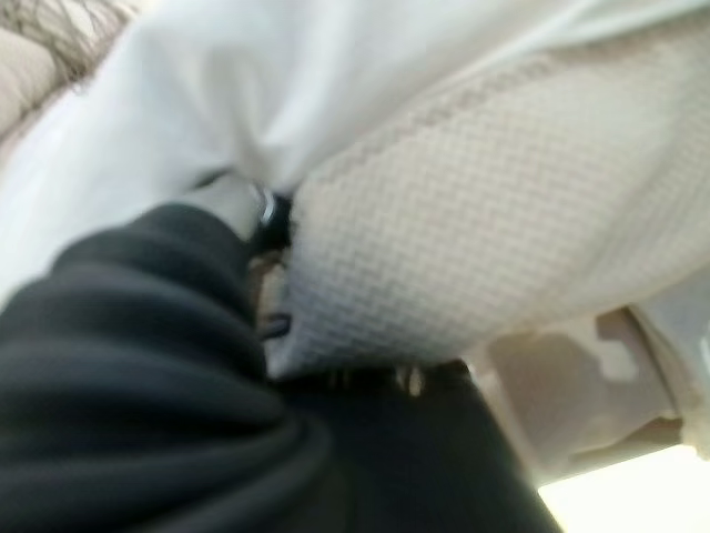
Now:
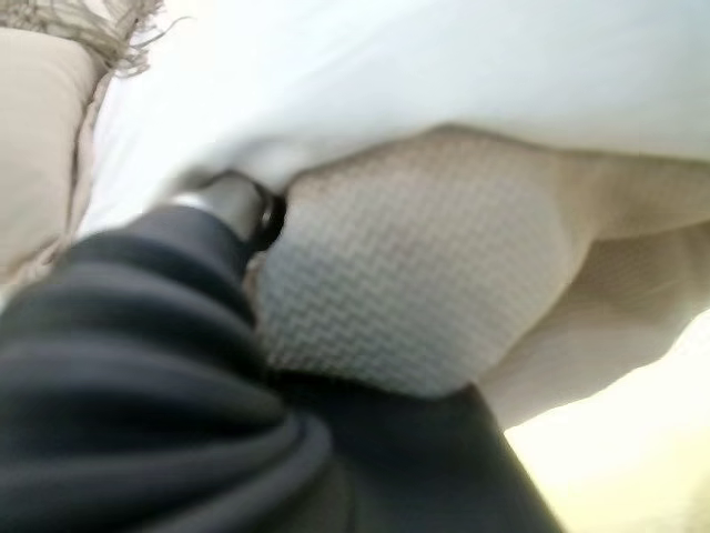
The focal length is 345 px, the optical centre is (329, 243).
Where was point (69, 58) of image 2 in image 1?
[27, 61]
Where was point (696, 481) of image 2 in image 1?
out of view
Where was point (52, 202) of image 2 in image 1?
out of view
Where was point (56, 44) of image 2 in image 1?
[21, 46]
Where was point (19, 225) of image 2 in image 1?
out of view
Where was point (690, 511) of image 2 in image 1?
out of view
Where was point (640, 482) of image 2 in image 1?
out of view
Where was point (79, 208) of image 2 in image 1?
out of view
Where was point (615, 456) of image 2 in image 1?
out of view
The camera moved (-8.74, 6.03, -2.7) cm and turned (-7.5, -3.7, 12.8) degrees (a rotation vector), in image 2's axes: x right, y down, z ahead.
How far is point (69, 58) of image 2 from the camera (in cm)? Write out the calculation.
Same point in image 1: (27, 61)
Lens distortion: too large to triangulate
Estimated depth: about 71.6 cm
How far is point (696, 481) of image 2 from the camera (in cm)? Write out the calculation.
Same point in image 1: out of view, so can't triangulate
Estimated depth: about 39.4 cm
